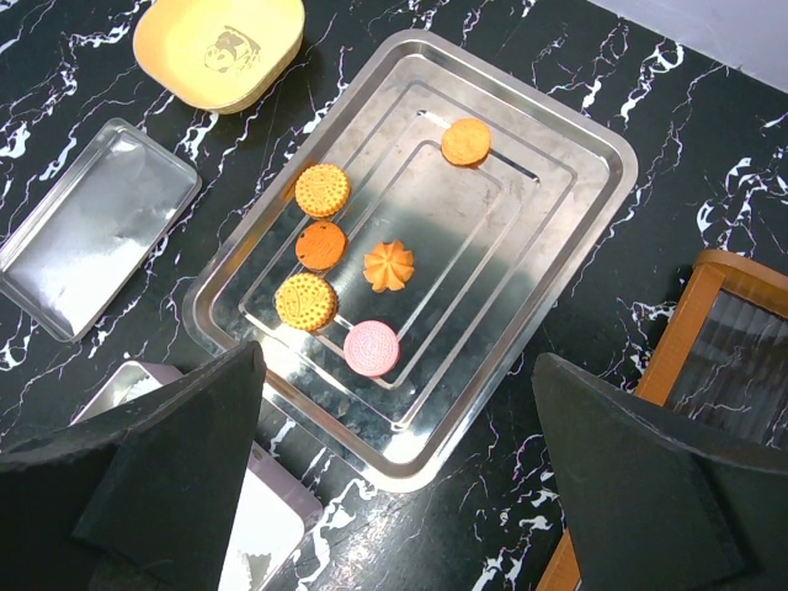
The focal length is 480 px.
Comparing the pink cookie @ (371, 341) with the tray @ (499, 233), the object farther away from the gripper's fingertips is the tray.
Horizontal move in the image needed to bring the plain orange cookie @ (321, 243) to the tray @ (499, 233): right.
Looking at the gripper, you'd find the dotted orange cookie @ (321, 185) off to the left in this shot.
